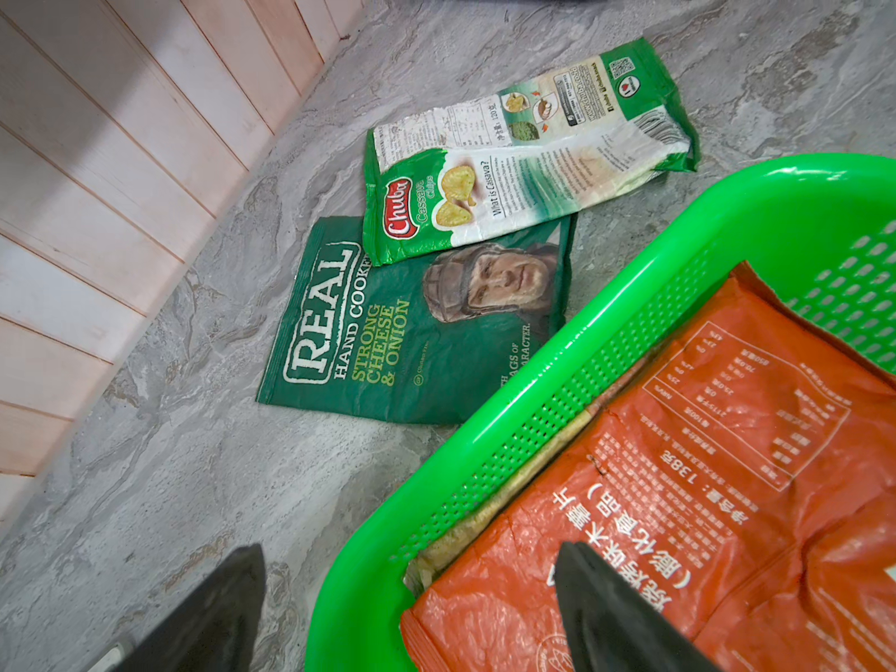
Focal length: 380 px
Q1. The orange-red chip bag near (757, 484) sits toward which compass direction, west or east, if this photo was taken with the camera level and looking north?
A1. East

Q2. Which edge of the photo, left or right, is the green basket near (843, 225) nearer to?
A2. Right

